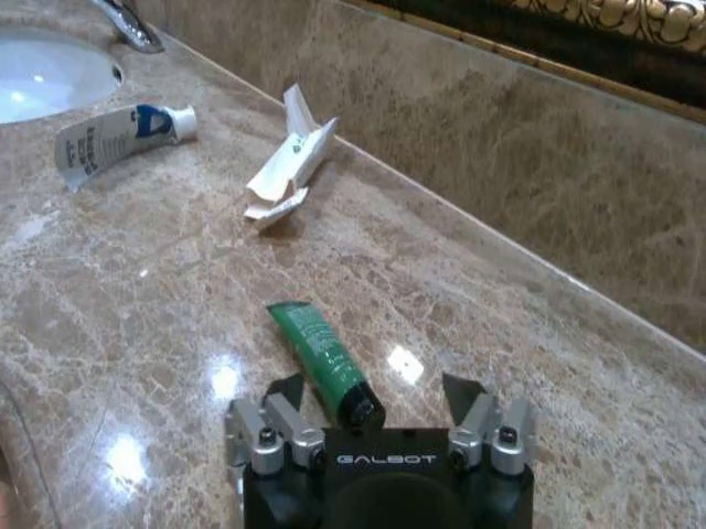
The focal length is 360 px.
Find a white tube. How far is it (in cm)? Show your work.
Position in the image: (115, 132)
Edge pixels: (55, 163), (192, 107)
Apparent size = √((192 − 55)² + (163 − 107)²) = 148 px
Actual size ≈ 14.7 cm
Distance = focal length × actual size ÷ apparent size = 360 × 14.7 ÷ 148 = 35.8 cm
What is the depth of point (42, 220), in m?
0.307
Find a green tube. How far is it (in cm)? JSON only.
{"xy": [322, 358], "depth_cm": 21.9}
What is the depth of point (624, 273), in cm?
30.9
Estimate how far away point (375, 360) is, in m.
0.253
